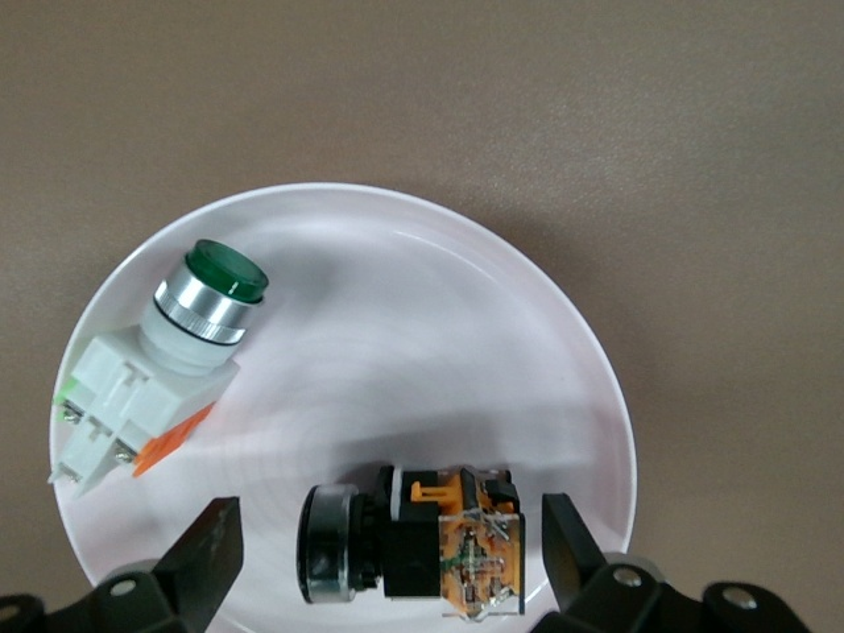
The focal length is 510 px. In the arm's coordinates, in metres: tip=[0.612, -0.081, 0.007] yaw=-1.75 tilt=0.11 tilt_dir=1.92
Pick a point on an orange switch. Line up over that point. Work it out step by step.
Orange switch: at (414, 549)
Where the gripper would land: (391, 504)
Gap right in the image ≈ 0.009 m
Gap up in the image ≈ -0.004 m
Image right, in the arm's axes = (cos(yaw), sin(yaw)) = (cos(-1.75), sin(-1.75)) = (-0.178, -0.984)
Image up, in the arm's axes = (-sin(yaw), cos(yaw)) = (0.984, -0.178)
Move = gap right * image right + gap up * image up = 0.009 * (-0.178, -0.984) + (-0.004) * (0.984, -0.178) = (-0.006, -0.008) m
Goal = tip + move = (0.612, -0.081) + (-0.006, -0.008) = (0.606, -0.089) m
Distance to move = sqrt((-0.006)^2 + (-0.008)^2) = 0.010 m
Lined up before moving (within 0.02 m)? 0.010 < 0.02, so yes
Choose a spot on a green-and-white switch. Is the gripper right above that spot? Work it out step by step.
Green-and-white switch: at (158, 369)
Where the gripper would land: (391, 504)
Gap right in the image ≈ -0.061 m
Gap up in the image ≈ 0.050 m
Image right, in the arm's axes = (cos(yaw), sin(yaw)) = (cos(-1.75), sin(-1.75)) = (-0.178, -0.984)
Image up, in the arm's axes = (-sin(yaw), cos(yaw)) = (0.984, -0.178)
Move = gap right * image right + gap up * image up = -0.061 * (-0.178, -0.984) + 0.050 * (0.984, -0.178) = (0.060, 0.051) m
Goal = tip + move = (0.612, -0.081) + (0.060, 0.051) = (0.672, -0.030) m
Distance to move = sqrt(0.060^2 + 0.051^2) = 0.079 m
Lined up (within 0.02 m)? 0.079 >= 0.02, so no
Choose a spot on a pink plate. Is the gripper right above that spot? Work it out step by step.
Pink plate: at (423, 330)
Where the gripper would land: (391, 504)
Gap right in the image ≈ 0.010 m
Gap up in the image ≈ 0.056 m
Image right, in the arm's axes = (cos(yaw), sin(yaw)) = (cos(-1.75), sin(-1.75)) = (-0.178, -0.984)
Image up, in the arm's axes = (-sin(yaw), cos(yaw)) = (0.984, -0.178)
Move = gap right * image right + gap up * image up = 0.010 * (-0.178, -0.984) + 0.056 * (0.984, -0.178) = (0.053, -0.020) m
Goal = tip + move = (0.612, -0.081) + (0.053, -0.020) = (0.665, -0.101) m
Distance to move = sqrt(0.053^2 + (-0.020)^2) = 0.057 m
Lined up (within 0.02 m)? 0.057 >= 0.02, so no
